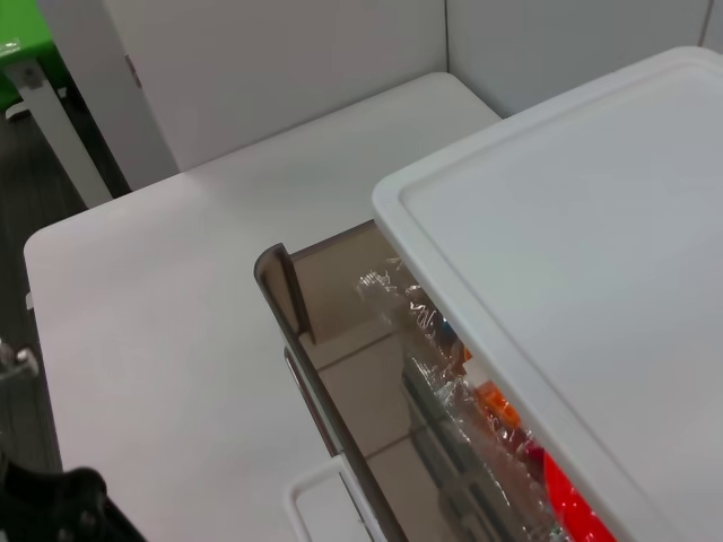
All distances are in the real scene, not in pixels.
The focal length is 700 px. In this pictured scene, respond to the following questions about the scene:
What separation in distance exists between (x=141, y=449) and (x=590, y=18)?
1.832 ft

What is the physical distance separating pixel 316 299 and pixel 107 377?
0.35 metres

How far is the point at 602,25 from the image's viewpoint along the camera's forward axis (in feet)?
2.10

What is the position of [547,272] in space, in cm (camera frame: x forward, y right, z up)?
(33.0, 9.6, -0.4)

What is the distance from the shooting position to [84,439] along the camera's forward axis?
2.067 ft

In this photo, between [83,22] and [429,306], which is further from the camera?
[83,22]

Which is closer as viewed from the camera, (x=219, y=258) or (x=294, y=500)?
(x=294, y=500)

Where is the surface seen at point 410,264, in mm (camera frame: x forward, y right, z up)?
(350, 34, 0)

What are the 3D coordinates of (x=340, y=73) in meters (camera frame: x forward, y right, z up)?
(0.853, -0.003, 0.231)

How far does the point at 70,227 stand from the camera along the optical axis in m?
0.81

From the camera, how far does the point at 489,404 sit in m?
0.34

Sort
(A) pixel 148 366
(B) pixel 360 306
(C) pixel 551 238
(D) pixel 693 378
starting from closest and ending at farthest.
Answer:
(D) pixel 693 378, (C) pixel 551 238, (B) pixel 360 306, (A) pixel 148 366

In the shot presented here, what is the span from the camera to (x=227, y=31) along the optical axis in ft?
2.46

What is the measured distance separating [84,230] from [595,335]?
642mm

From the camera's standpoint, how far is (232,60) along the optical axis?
776 mm

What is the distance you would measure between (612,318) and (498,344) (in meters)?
0.05

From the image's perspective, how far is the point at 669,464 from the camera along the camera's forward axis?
0.27m

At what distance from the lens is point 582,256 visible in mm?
334

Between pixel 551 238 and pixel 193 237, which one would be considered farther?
pixel 193 237

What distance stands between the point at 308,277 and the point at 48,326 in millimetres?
443

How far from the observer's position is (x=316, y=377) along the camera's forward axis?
0.33 metres

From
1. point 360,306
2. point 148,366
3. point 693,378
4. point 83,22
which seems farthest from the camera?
point 83,22

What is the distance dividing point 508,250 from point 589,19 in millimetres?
405
